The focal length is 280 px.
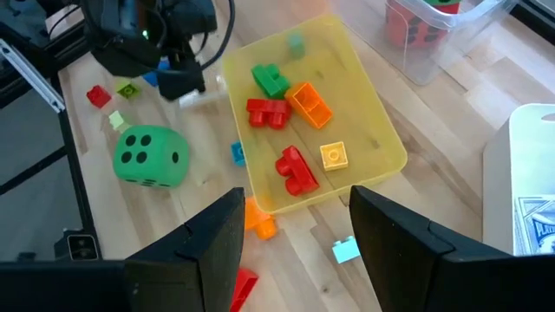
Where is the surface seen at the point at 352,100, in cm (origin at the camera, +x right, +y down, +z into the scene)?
(11.7, -8.3, 42.9)

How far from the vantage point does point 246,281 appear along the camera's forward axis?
0.353 meters

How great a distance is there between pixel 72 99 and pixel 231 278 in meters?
0.655

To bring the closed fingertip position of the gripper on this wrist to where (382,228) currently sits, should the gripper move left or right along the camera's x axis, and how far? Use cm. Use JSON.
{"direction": "right", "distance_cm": 2.0}

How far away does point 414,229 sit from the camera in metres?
0.071

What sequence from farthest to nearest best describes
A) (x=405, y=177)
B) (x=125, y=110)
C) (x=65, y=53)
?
(x=65, y=53), (x=125, y=110), (x=405, y=177)

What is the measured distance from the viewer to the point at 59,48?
61.6cm

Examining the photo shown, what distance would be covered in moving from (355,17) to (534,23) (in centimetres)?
24.7

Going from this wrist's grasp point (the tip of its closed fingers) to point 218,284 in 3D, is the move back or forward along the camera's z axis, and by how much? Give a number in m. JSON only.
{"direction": "back", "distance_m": 0.037}

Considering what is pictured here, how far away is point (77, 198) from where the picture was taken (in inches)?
19.19

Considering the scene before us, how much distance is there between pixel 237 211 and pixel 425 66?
0.379 metres

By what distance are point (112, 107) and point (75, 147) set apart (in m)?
0.101

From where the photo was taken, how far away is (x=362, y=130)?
410mm

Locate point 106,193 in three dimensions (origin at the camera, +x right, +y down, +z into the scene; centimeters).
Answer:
(-28.8, 6.7, 47.9)

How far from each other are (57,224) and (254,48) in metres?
1.642

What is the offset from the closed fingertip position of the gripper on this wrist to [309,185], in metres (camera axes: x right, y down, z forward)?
(0.033, 0.021, 0.261)

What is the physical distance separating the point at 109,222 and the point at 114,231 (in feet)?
0.067

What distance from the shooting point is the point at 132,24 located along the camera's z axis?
0.287 meters

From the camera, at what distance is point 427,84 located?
1.345ft

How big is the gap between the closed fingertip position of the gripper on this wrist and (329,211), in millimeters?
288

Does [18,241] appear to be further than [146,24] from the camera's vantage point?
Yes

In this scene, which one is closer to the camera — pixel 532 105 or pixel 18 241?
pixel 532 105

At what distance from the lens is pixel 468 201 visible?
0.348 m

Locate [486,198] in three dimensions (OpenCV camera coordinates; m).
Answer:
(0.250, 0.053, 0.333)

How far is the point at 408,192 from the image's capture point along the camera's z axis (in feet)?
1.206

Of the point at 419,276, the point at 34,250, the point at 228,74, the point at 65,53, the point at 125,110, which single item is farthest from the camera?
the point at 34,250

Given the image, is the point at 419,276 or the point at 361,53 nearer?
the point at 419,276
